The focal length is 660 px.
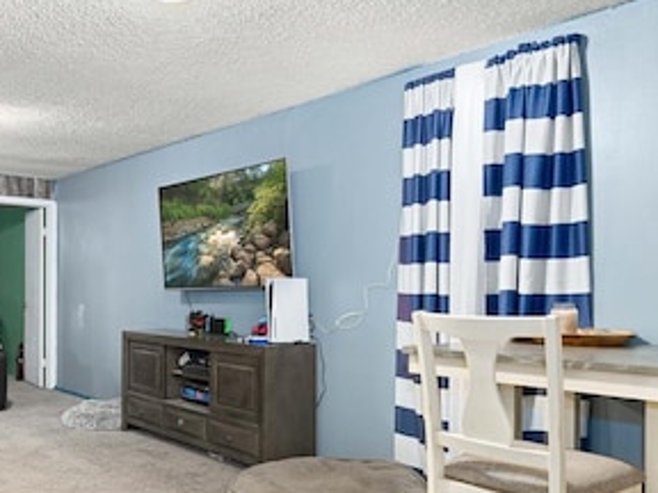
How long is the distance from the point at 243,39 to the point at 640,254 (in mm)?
1956

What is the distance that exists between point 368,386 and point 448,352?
1.52m

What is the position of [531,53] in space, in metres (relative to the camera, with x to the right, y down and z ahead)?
(0.85, -0.84, 3.22)

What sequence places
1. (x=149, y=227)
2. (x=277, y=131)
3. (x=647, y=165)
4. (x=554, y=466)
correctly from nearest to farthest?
(x=554, y=466), (x=647, y=165), (x=277, y=131), (x=149, y=227)

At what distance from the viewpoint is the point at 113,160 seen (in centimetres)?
593

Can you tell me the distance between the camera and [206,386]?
4.15 meters

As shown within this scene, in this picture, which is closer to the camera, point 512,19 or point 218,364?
point 512,19

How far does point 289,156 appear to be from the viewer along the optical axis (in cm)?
436

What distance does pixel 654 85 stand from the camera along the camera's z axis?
2.95 metres

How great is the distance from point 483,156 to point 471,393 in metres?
1.61

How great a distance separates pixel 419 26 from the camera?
3162 mm

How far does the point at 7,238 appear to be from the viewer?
7.44 m

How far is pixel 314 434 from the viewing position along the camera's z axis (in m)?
3.98

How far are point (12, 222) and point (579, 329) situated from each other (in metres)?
6.58

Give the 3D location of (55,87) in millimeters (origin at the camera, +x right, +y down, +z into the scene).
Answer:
(-1622, -940, 3738)

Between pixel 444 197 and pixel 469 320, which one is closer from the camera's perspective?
pixel 469 320

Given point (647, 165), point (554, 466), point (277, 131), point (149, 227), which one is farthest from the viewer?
point (149, 227)

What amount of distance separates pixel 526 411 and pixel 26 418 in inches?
150

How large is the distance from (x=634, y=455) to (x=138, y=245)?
4022mm

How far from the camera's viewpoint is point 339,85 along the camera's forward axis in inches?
157

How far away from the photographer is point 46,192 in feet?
22.0

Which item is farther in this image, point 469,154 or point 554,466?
point 469,154

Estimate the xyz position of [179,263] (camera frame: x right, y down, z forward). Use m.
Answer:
(-1.14, 0.13, 4.81)
